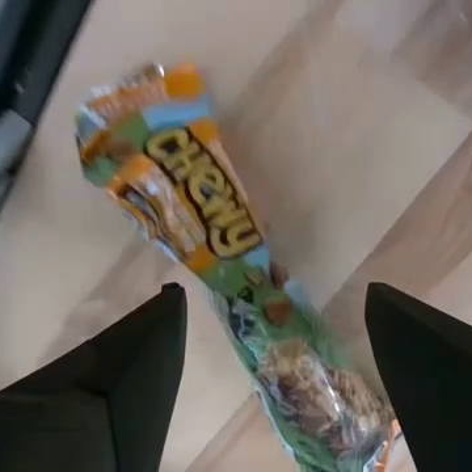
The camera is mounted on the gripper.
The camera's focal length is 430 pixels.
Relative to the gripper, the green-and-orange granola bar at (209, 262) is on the left.
